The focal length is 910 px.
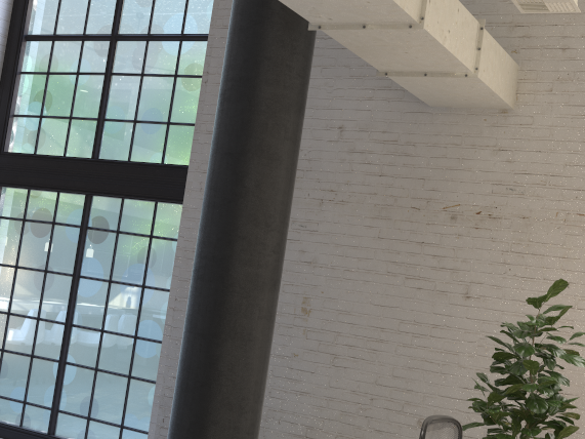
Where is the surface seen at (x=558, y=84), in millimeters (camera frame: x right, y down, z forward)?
(1730, -875, 5823)

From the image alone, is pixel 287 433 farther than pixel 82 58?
No

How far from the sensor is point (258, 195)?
5.22 metres

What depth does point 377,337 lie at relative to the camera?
6201 millimetres

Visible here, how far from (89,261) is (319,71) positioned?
2.72m

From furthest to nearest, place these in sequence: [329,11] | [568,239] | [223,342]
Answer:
1. [568,239]
2. [223,342]
3. [329,11]

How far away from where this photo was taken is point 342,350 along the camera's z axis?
20.7ft

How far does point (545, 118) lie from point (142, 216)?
11.5 feet

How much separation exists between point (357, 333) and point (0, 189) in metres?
4.01

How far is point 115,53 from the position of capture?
810 cm

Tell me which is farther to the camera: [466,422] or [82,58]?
[82,58]

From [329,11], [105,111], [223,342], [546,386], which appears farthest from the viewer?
[105,111]

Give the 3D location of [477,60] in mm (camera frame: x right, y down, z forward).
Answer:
(1067, -917, 5183)

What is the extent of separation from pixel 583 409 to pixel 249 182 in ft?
8.10

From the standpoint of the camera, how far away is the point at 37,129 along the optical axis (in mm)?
8437

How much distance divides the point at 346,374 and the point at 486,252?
1293 millimetres

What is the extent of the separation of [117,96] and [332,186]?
2497 millimetres

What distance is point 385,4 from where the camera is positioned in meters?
4.21

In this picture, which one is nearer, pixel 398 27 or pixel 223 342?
pixel 398 27

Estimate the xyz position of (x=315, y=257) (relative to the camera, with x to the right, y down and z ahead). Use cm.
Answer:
(16, 28, 652)

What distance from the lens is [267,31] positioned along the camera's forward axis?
5.28 meters

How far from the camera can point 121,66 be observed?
8059 millimetres

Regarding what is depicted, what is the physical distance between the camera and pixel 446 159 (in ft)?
20.1
